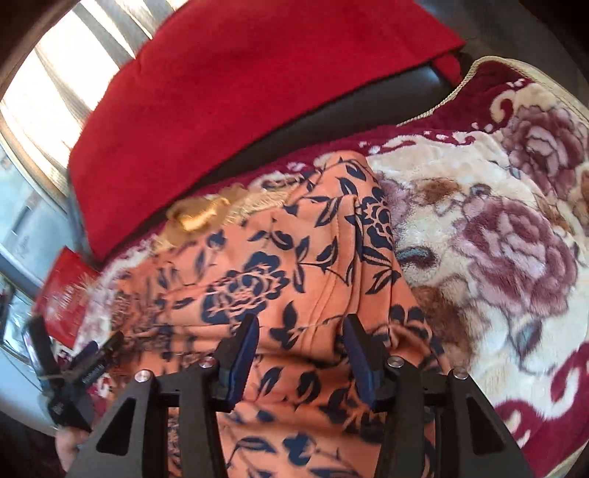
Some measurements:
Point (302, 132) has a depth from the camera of 0.343 m.
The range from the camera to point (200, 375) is 0.065 m.
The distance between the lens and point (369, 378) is 0.070 m.
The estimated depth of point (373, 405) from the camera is 0.063 m.
